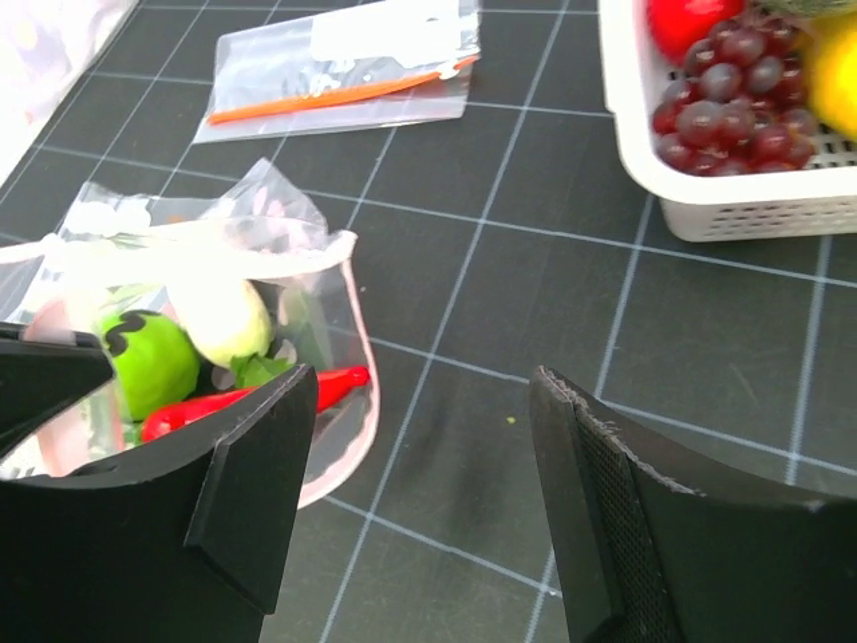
If the dark red pepper near column 338, row 382 had been mistakenly moved to exactly where the green round fruit near column 156, row 361 is, which way would it need to go back in the image, left or right?
right
If some code reports x(the green round fruit near column 156, row 361) > x(the dark red pepper near column 338, row 382) for this photo, which way across the image, left or right, does its x-axis run?
left
